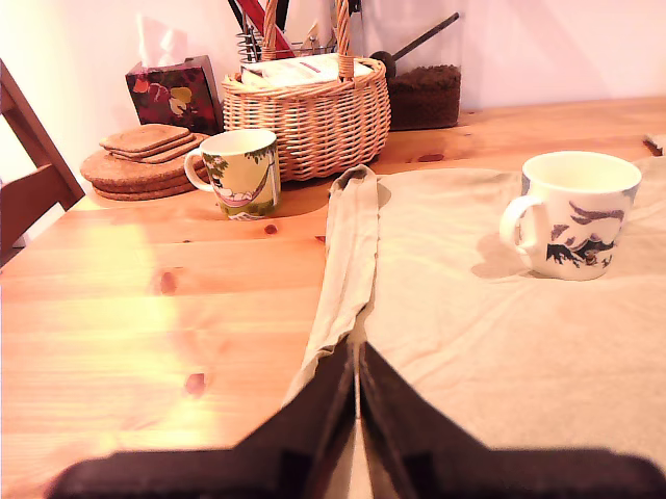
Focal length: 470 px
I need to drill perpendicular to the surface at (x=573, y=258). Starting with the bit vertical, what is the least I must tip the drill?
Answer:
roughly 77°
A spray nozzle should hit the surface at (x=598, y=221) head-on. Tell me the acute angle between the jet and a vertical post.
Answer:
roughly 82°
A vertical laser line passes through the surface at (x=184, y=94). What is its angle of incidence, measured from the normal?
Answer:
roughly 90°
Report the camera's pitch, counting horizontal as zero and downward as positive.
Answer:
roughly 31°
